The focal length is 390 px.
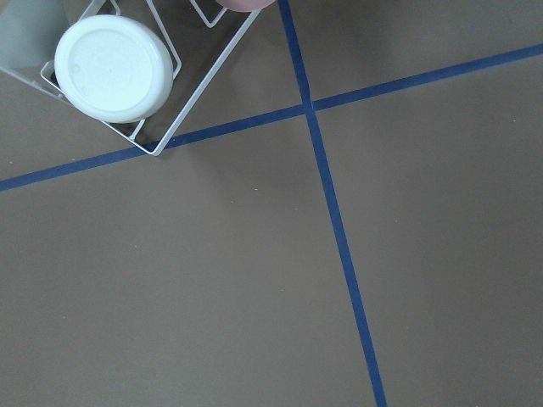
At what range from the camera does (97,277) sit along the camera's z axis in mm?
383

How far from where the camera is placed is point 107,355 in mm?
384

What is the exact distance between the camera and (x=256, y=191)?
38.0 centimetres

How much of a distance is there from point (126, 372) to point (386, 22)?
420mm

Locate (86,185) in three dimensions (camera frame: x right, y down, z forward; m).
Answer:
(-0.179, -0.020, 0.381)

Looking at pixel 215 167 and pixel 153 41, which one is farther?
pixel 215 167

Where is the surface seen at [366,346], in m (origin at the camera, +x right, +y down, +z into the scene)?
(0.092, 0.136, 0.381)

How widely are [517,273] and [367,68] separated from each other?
0.800 feet

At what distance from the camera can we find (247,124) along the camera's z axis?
0.379 m

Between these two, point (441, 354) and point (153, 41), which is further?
point (441, 354)

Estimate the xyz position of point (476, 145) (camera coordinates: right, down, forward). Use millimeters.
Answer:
(195, -58, 376)

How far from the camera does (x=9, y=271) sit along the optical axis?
38.4 centimetres

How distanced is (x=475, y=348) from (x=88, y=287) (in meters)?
0.379

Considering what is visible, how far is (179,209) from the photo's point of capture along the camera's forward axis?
38.1 cm

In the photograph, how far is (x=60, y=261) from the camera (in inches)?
15.08

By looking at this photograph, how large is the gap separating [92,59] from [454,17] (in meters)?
0.329

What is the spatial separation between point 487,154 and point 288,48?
0.705ft

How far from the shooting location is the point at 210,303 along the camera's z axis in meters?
0.382

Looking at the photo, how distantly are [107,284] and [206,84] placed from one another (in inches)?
8.49

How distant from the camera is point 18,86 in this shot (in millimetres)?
379

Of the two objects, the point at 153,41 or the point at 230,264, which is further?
the point at 230,264
